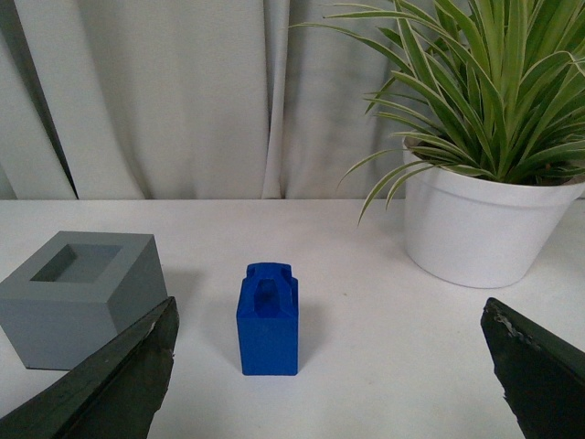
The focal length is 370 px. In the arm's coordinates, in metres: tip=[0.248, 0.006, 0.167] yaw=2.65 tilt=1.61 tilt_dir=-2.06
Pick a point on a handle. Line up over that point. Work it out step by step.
Handle: at (267, 286)
Where the gripper would land: below the picture
Offset right in the picture: about -0.030 m
Offset up in the picture: about 0.147 m
Picture right, in the arm's axes = (cos(yaw), sin(yaw)) = (cos(2.65), sin(2.65)) = (-0.882, 0.472)
Picture up, in the arm's axes = (-sin(yaw), cos(yaw)) = (-0.472, -0.882)
Move = offset right * picture right + offset up * picture up = -0.030 * (-0.882, 0.472) + 0.147 * (-0.472, -0.882) = (-0.043, -0.144) m
New position = tip + move = (0.248, 0.006) + (-0.043, -0.144) = (0.205, -0.138) m
Distance to move = sqrt((-0.043)^2 + (-0.144)^2) = 0.150 m
Lined up before moving (within 0.02 m)? 0.150 >= 0.02, so no
